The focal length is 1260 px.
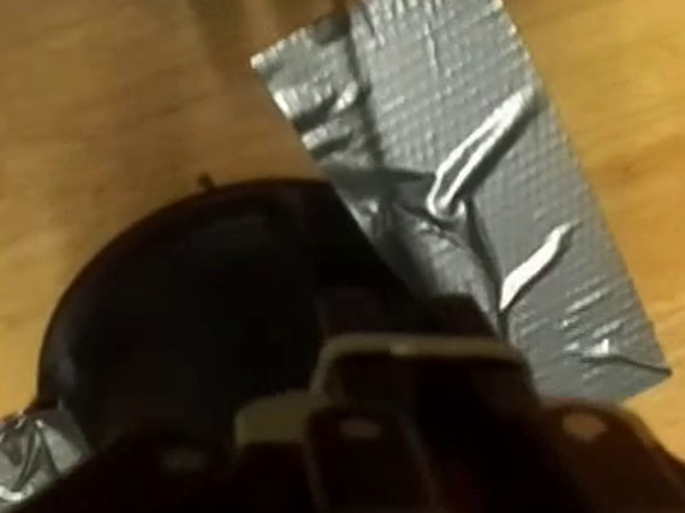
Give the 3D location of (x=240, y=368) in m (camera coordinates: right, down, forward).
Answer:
(-0.021, 0.022, 0.251)

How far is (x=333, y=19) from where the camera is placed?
248mm

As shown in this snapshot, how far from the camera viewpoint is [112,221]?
26.2 centimetres

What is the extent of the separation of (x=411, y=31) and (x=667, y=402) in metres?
0.124

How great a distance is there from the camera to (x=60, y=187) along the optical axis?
25.5cm

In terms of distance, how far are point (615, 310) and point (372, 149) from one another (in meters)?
0.076

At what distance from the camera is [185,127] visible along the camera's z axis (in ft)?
0.831

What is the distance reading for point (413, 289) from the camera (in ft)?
0.915

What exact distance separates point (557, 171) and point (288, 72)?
0.065 meters

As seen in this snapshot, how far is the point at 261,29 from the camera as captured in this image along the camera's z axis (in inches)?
9.65

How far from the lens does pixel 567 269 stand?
292mm

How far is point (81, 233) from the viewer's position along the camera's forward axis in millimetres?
262

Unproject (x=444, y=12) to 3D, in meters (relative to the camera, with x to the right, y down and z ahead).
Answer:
(0.020, -0.049, 0.252)

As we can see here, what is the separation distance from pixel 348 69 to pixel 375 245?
0.133ft

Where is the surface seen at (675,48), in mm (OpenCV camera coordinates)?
(67, -43, 267)

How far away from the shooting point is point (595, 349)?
1.007 feet
